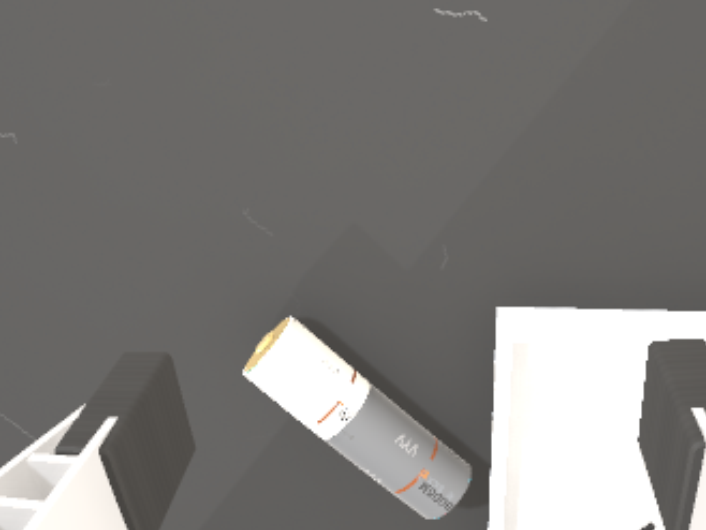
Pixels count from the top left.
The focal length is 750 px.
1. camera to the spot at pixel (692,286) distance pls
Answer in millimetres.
186 millimetres
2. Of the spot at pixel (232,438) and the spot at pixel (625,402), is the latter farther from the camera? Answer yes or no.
no
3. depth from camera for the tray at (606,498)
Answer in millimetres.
216 millimetres
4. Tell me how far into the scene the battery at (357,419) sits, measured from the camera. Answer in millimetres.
199 millimetres
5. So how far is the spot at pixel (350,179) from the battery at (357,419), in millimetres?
64 millimetres
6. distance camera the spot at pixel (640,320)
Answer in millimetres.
186 millimetres
